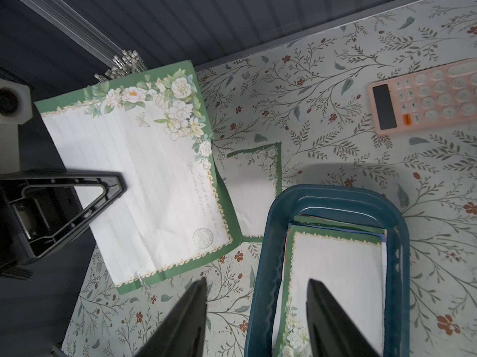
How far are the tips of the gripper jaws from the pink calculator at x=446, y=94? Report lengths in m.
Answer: Close to 0.358 meters.
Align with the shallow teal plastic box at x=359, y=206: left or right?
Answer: From what I can see, right.
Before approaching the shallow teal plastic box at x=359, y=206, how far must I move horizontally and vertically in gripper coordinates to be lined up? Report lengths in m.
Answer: Shift 0.133 meters to the right and 0.082 meters down.
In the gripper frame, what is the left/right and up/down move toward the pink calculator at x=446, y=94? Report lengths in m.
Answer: In the gripper's frame, pointing the fingers straight at the pink calculator at x=446, y=94 calls for a shift of 0.255 meters to the right and 0.043 meters up.
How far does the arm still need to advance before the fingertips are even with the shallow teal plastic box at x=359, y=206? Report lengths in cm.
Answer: Estimated 17.7 centimeters.
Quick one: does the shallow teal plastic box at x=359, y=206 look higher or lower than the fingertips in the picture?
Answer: In the picture, the shallow teal plastic box at x=359, y=206 appears higher than the fingertips.
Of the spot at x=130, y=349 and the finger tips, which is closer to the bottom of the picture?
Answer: The spot at x=130, y=349 is nearer the bottom of the picture than the finger tips.
